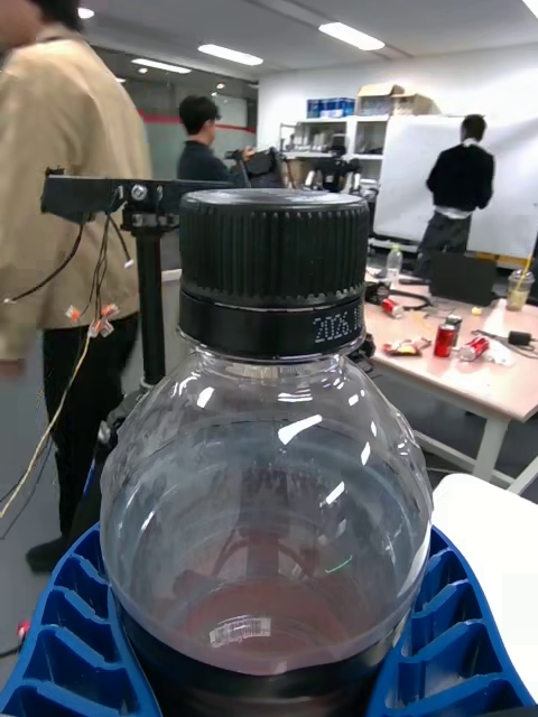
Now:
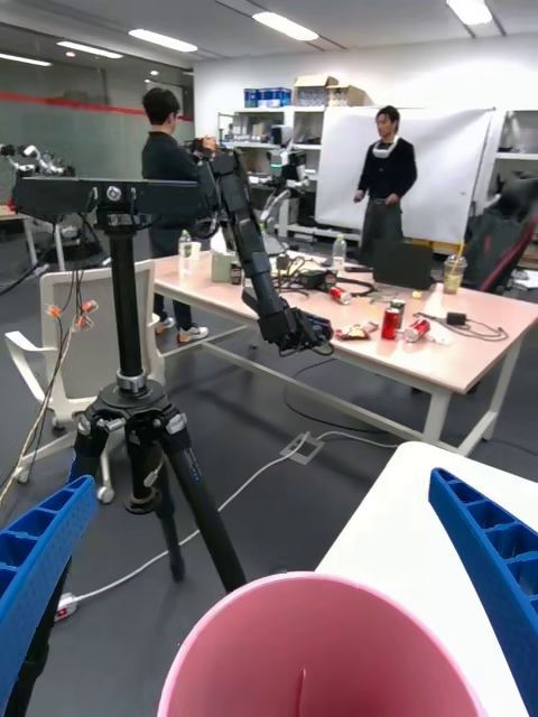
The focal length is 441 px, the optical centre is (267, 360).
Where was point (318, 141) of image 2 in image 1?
[380, 151]
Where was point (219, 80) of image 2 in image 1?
[283, 91]
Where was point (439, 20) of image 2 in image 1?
[514, 23]
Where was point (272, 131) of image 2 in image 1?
[334, 141]
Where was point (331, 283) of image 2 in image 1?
[383, 296]
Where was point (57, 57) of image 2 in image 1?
[131, 74]
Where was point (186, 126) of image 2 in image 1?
[249, 137]
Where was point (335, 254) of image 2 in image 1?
[390, 266]
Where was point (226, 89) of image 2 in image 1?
[290, 100]
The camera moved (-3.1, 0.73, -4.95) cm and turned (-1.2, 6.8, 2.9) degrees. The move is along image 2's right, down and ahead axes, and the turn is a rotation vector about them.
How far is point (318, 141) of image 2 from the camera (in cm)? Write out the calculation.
Same point in image 1: (380, 151)
Lens distortion: small
Without the rotation = (380, 151) rotated by (1.2, -6.8, -2.9) degrees = (316, 140)
Disparity in x = 316 - 318 = -2 px, too small to triangulate
Estimated depth ≈ 637.5 cm
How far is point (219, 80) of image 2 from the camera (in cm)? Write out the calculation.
Same point in image 1: (283, 91)
Lens distortion: small
Without the rotation = (283, 91) rotated by (1.2, -6.8, -2.9) degrees = (216, 78)
Disparity in x = 216 - 219 = -3 px, too small to triangulate
Estimated depth ≈ 689.6 cm
